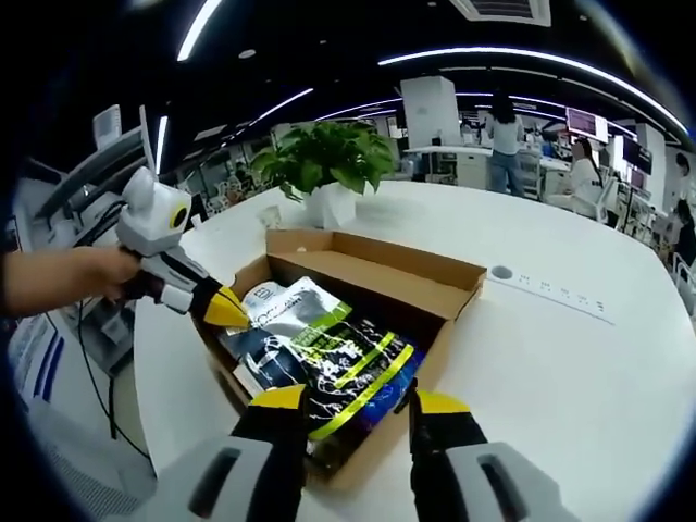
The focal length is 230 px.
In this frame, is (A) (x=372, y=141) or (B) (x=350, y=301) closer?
(B) (x=350, y=301)

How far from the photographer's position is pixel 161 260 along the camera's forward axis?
17.2cm

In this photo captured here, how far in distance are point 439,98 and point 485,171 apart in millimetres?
2954

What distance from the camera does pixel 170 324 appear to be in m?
0.379

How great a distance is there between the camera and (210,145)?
4.449 m

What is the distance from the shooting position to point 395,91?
4.162 metres

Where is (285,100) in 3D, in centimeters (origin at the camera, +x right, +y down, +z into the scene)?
(-170.6, -427.7, 393.0)

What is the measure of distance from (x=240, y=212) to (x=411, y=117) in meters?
4.909

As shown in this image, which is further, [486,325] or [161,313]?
[161,313]

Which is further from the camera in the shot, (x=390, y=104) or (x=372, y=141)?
(x=390, y=104)

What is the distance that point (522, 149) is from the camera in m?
1.680

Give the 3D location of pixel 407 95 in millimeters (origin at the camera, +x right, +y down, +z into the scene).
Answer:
(1119, -4266, 3841)

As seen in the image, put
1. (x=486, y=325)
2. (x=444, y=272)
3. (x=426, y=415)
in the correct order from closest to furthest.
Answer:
1. (x=426, y=415)
2. (x=486, y=325)
3. (x=444, y=272)

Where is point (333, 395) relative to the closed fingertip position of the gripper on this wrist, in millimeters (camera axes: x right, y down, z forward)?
(-30, 31, 32)

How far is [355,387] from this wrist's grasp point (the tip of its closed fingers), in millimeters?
48

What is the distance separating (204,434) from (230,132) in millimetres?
6853

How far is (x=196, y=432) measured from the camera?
0.616 ft

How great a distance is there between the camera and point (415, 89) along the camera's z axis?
368.2 cm

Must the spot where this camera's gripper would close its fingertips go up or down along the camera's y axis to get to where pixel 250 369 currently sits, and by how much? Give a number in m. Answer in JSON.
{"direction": "down", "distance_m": 0.026}

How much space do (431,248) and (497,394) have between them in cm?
32.3

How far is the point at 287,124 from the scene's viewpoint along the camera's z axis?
4.999 metres

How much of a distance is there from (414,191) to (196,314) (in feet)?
2.788

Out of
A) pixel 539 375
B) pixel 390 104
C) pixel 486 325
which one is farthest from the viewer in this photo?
pixel 390 104

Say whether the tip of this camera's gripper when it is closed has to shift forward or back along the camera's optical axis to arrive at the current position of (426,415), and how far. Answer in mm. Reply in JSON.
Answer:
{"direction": "back", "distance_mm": 54}

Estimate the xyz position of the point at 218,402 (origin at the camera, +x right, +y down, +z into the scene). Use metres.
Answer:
(-0.181, 0.156, 0.227)

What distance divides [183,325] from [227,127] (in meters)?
6.308

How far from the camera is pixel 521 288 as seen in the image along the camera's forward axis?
1.008 ft
